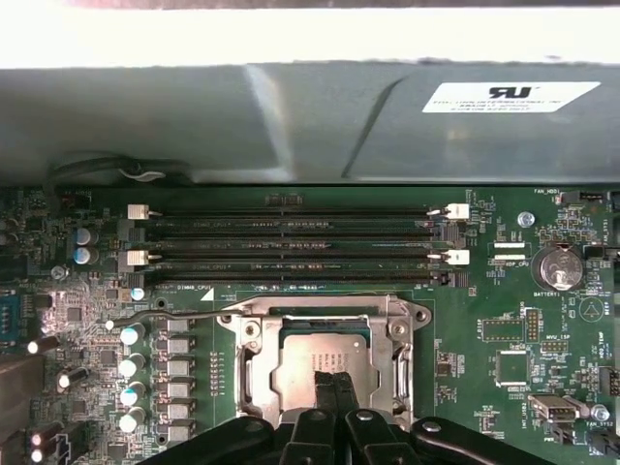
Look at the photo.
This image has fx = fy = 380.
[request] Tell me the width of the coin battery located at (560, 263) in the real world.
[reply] 2.3 cm
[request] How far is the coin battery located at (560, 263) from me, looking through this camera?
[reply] 18.0 cm
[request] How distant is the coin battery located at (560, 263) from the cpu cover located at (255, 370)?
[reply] 15.3 cm
